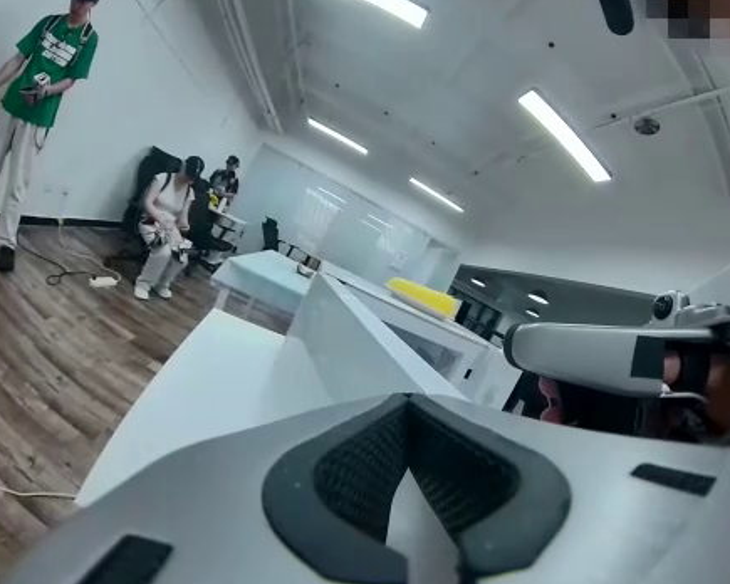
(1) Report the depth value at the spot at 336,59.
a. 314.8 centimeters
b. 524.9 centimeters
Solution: a. 314.8 centimeters
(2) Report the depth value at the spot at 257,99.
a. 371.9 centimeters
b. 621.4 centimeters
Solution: a. 371.9 centimeters
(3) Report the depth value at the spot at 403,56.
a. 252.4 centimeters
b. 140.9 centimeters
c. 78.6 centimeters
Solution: a. 252.4 centimeters
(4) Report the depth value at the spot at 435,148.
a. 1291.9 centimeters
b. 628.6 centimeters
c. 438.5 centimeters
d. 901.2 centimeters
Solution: c. 438.5 centimeters
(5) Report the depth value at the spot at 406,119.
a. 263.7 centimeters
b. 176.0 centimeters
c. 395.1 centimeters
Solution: c. 395.1 centimeters
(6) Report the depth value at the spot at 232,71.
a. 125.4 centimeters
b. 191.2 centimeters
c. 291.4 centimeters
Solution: c. 291.4 centimeters
